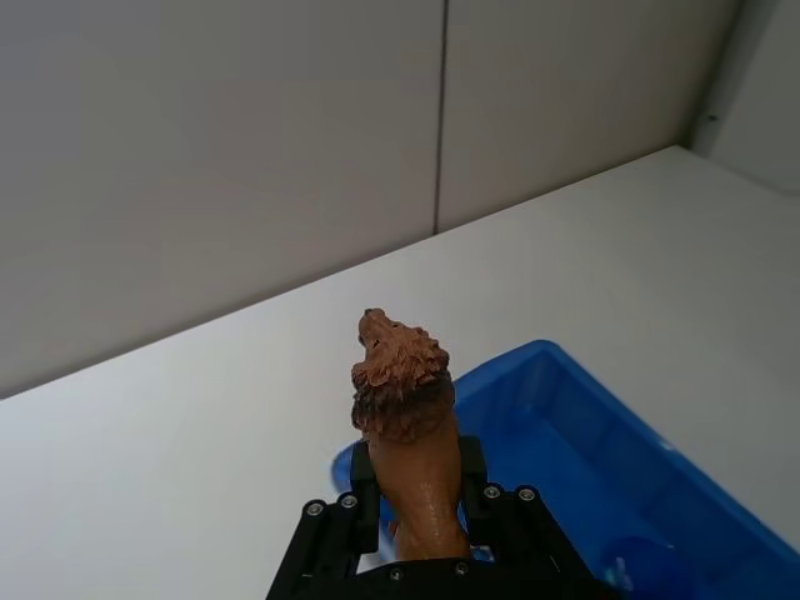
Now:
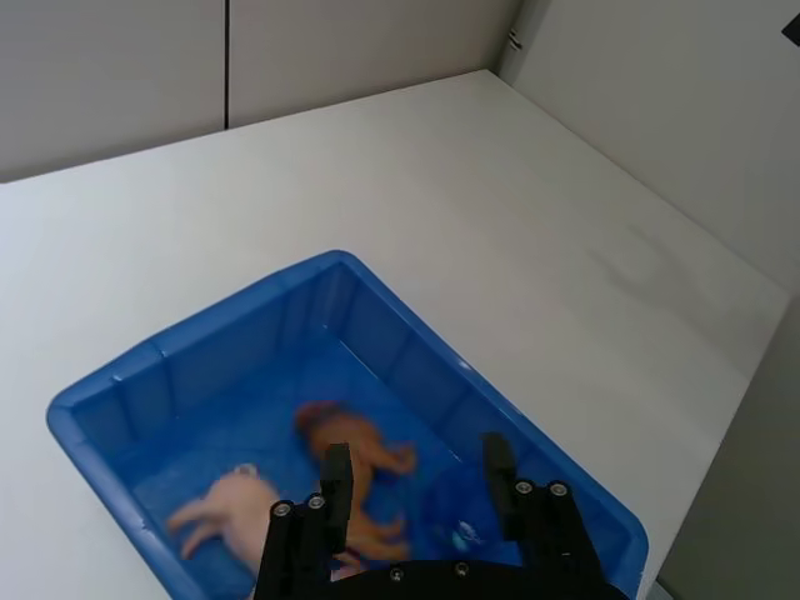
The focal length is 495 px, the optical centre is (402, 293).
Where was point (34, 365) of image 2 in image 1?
[311, 432]
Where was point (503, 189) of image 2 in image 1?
[704, 266]
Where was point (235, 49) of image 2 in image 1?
[444, 173]
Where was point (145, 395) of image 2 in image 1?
hidden
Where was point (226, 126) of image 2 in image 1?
[436, 231]
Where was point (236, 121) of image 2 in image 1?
[444, 228]
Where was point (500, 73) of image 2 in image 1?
[692, 146]
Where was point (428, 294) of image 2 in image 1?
[628, 377]
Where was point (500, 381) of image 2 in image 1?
[715, 469]
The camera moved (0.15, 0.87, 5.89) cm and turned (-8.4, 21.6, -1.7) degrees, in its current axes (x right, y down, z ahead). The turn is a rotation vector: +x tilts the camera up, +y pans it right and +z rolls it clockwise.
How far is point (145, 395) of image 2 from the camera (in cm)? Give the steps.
In image 1: hidden, so can't triangulate
Depth ~ 24.1 cm
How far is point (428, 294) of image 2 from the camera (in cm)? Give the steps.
In image 1: (628, 377)
Lens distortion: small
With the camera's turn undone = (628, 377) rotated by (8.4, -21.6, 1.7) degrees = (424, 302)
Shift in y = 302 - 294 = 8 px, too small to triangulate
Depth ~ 39.9 cm
